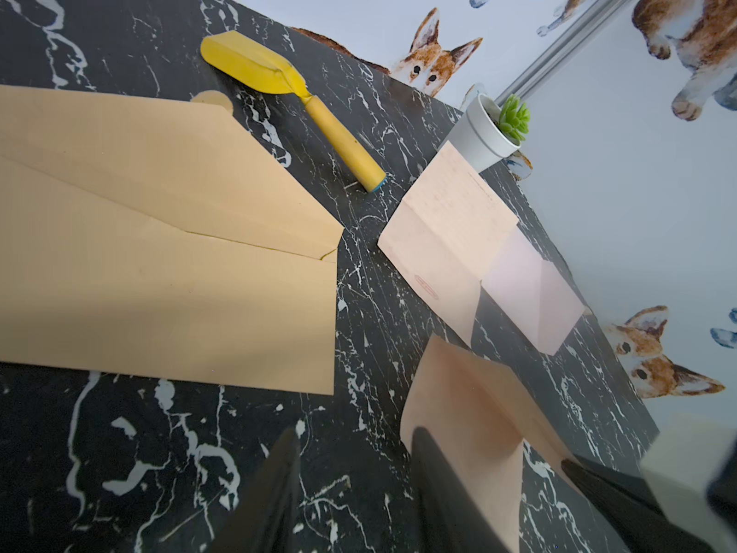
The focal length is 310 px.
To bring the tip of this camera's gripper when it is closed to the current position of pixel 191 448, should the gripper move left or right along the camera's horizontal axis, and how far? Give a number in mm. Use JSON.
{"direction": "left", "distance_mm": 84}

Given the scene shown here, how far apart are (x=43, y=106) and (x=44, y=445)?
0.542 feet

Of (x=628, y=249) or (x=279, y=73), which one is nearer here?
(x=279, y=73)

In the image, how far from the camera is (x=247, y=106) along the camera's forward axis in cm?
27.3

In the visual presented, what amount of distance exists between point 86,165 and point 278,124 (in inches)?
6.33

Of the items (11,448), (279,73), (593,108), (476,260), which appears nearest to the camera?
(11,448)

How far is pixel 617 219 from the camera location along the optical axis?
58.8cm

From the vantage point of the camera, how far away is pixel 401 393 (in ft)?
0.800

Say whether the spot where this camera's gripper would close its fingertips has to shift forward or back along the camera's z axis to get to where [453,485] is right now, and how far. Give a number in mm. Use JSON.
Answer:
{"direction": "back", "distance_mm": 25}

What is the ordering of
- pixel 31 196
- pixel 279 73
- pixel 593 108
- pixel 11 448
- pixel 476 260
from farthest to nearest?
pixel 593 108, pixel 476 260, pixel 279 73, pixel 31 196, pixel 11 448

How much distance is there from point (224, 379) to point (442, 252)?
267mm

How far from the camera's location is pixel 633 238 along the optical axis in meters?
0.575

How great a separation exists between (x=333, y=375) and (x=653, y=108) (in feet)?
2.277

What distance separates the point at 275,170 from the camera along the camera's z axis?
0.218 meters

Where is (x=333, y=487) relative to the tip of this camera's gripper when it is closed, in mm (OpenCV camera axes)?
(-18, 68, 88)

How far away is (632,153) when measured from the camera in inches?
22.28

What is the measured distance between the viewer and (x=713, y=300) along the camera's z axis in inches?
20.24

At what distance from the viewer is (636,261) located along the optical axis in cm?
57.5

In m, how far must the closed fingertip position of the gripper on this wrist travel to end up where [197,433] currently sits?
0.104

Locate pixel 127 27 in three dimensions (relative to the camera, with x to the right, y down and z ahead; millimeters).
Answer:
(-188, -181, 229)

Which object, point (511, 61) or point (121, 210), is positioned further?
point (511, 61)

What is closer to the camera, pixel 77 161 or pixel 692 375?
pixel 77 161

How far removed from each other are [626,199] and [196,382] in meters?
0.720

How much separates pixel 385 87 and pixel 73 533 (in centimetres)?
52.6

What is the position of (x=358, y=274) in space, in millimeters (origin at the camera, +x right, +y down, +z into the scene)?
(-10, -1, 269)

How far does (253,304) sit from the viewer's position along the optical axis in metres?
0.199

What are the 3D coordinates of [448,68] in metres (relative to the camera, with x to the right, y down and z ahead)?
(0.147, -0.362, 0.573)
